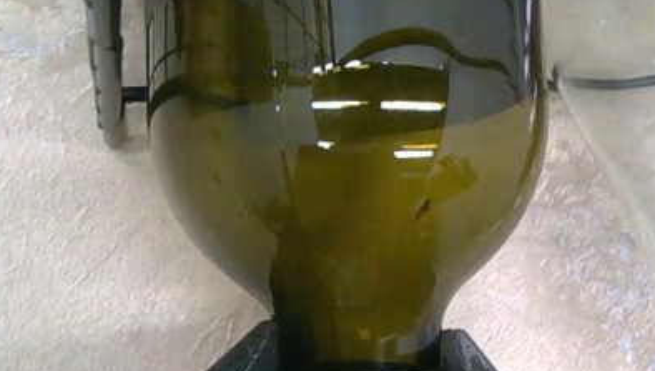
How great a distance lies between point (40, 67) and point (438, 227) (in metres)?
0.104

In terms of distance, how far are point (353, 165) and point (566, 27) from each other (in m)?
0.124

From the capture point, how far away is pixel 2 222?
0.165 meters

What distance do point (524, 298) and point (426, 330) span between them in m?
0.087

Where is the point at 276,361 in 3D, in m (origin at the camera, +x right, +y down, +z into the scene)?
(-0.008, 0.030, 0.123)

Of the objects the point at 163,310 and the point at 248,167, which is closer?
the point at 248,167

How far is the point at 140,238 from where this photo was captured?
17.3cm

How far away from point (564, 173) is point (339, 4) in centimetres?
12.3

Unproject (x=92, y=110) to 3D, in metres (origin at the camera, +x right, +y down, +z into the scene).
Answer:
(-0.054, -0.017, 0.174)

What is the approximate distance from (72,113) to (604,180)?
15.2cm

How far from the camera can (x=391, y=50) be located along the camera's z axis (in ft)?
0.379

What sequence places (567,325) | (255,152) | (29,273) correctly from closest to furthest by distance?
(255,152) < (29,273) < (567,325)

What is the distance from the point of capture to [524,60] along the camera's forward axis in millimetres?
129

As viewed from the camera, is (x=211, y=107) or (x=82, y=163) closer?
(x=211, y=107)

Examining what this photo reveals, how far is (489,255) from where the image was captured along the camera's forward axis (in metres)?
0.131

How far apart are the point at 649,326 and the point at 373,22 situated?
0.504ft

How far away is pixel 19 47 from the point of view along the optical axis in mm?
172

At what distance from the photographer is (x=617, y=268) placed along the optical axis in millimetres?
214

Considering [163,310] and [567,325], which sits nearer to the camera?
[163,310]

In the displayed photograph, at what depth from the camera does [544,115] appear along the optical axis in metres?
0.134

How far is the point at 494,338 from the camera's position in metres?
0.198

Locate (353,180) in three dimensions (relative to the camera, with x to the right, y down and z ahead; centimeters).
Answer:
(0.4, -0.1, 11.6)

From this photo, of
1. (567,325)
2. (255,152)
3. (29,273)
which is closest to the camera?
(255,152)
